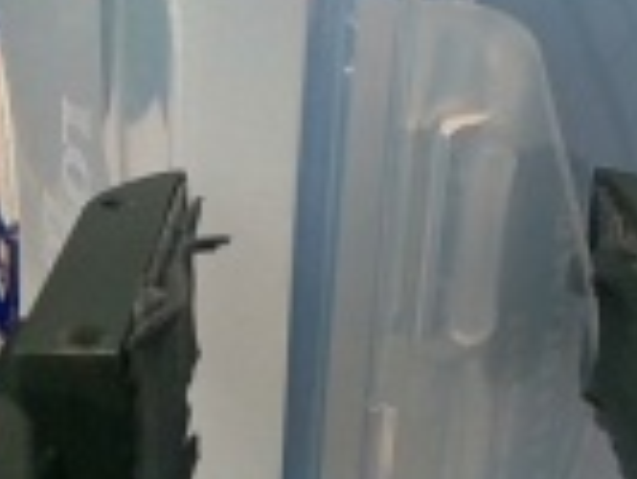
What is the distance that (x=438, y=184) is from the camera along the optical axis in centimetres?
8.8

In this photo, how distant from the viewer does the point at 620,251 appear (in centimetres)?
9.3

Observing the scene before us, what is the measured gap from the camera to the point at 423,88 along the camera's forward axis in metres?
0.085

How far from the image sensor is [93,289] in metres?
0.077
